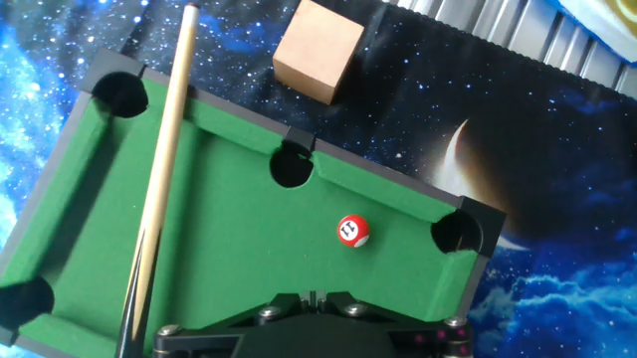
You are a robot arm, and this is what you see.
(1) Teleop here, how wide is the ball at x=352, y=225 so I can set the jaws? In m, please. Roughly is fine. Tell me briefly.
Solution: The real width of the ball at x=352, y=225 is roughly 0.02 m.
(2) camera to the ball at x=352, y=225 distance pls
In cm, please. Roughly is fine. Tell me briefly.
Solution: The ball at x=352, y=225 sits 34 cm from the camera.
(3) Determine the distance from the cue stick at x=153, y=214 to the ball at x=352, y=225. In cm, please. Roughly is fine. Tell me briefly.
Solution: The cue stick at x=153, y=214 and the ball at x=352, y=225 are 15 cm apart.
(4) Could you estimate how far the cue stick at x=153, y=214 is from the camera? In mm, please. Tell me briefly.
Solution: The cue stick at x=153, y=214 has a depth from the camera of 327 mm.
